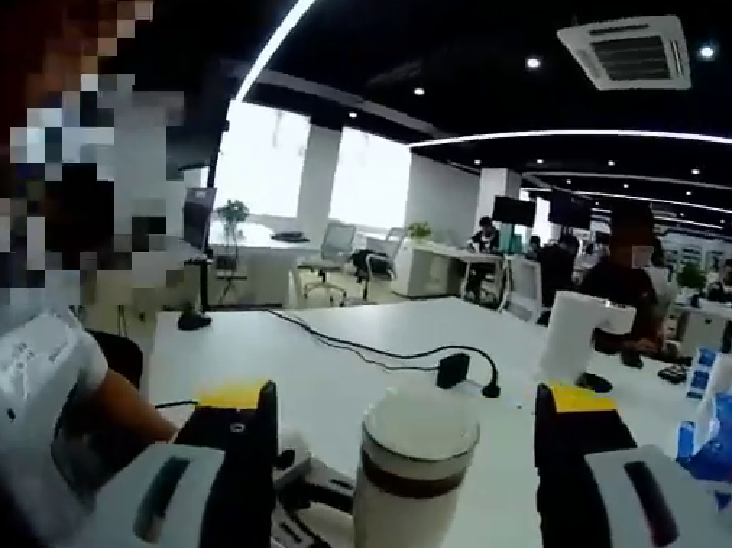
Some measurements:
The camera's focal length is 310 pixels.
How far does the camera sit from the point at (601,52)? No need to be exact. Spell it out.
one hundred thirty-four centimetres
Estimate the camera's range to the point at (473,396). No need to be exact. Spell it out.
fifty-four centimetres
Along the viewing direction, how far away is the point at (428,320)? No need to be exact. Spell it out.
one hundred three centimetres
